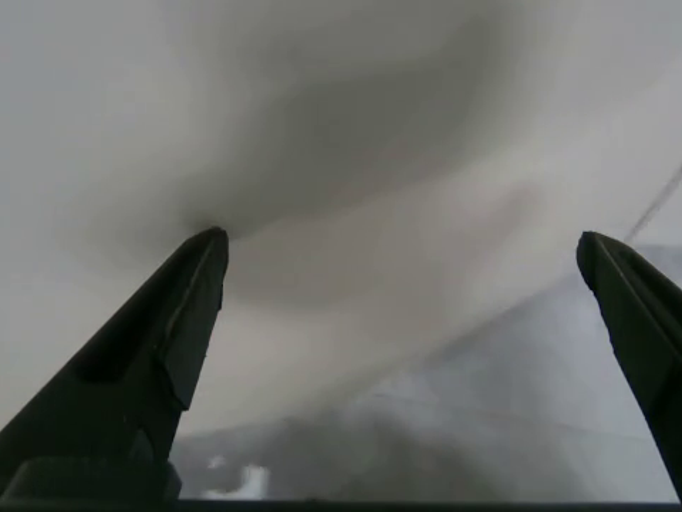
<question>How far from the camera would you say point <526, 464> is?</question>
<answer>0.582 meters.</answer>
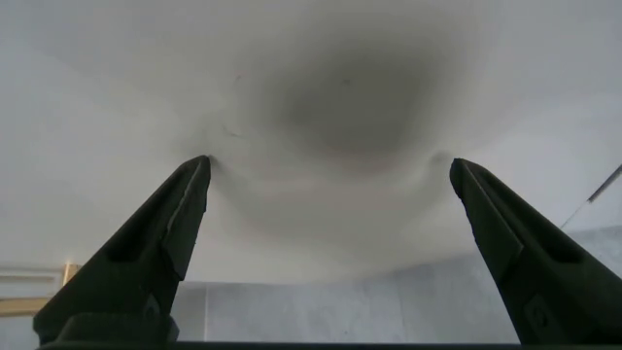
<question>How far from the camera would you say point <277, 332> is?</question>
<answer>0.763 meters.</answer>
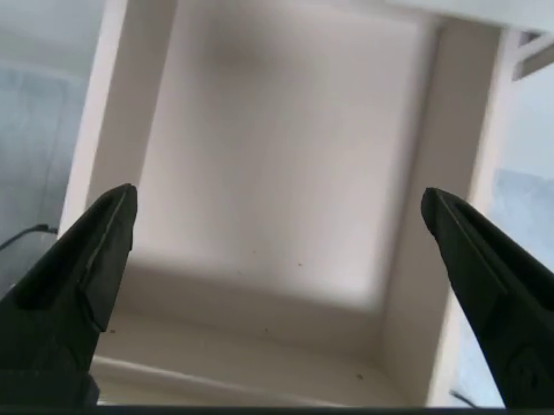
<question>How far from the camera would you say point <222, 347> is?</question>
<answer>0.411 meters.</answer>
